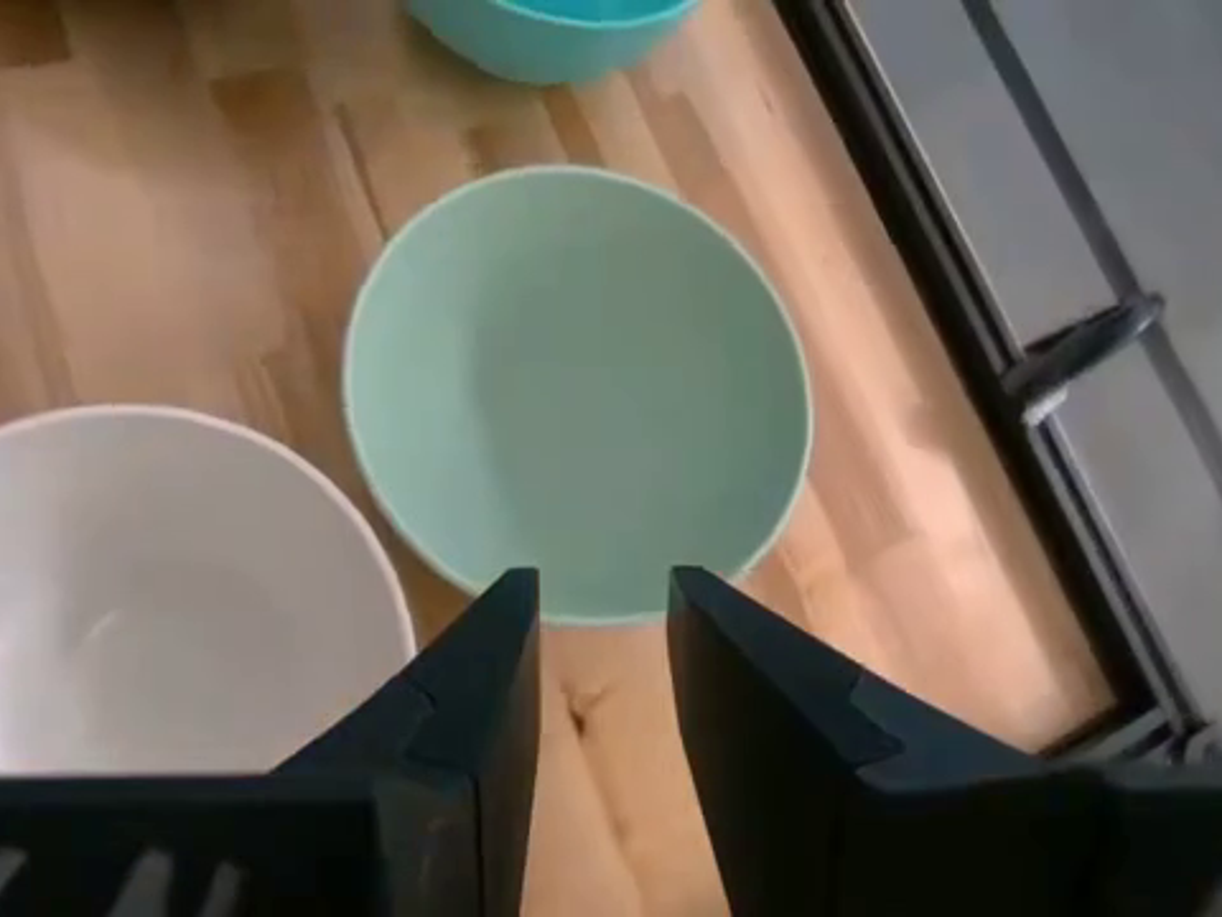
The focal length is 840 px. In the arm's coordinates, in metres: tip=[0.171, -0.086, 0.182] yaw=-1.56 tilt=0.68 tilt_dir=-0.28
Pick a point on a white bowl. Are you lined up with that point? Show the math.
White bowl: at (103, 602)
Spot straight below the gripper: (435, 666)
Gap right in the picture ≈ -0.109 m
Gap up in the picture ≈ 0.018 m
Picture right, in the arm's axes = (cos(yaw), sin(yaw)) = (cos(-1.56), sin(-1.56)) = (0.011, -1.000)
Picture up, in the arm's axes = (-sin(yaw), cos(yaw)) = (1.000, 0.011)
Move = gap right × picture right + gap up × picture up = -0.109 × (0.011, -1.000) + 0.018 × (1.000, 0.011) = (0.017, 0.109) m
Goal = tip + move = (0.171, -0.086) + (0.017, 0.109) = (0.188, 0.023) m
Distance to move = √(0.017² + 0.109²) = 0.110 m
Lined up (within 0.02 m)? 0.110 ≥ 0.02, so no
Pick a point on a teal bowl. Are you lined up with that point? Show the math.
Teal bowl: at (579, 411)
Spot straight below the gripper: (435, 666)
Gap right in the picture ≈ 0.053 m
Gap up in the picture ≈ 0.098 m
Picture right, in the arm's axes = (cos(yaw), sin(yaw)) = (cos(-1.56), sin(-1.56)) = (0.011, -1.000)
Picture up, in the arm's axes = (-sin(yaw), cos(yaw)) = (1.000, 0.011)
Move = gap right × picture right + gap up × picture up = 0.053 × (0.011, -1.000) + 0.098 × (1.000, 0.011) = (0.099, -0.052) m
Goal = tip + move = (0.171, -0.086) + (0.099, -0.052) = (0.270, -0.138) m
Distance to move = √(0.099² + (-0.052)²) = 0.112 m
Lined up (within 0.02 m)? 0.112 ≥ 0.02, so no
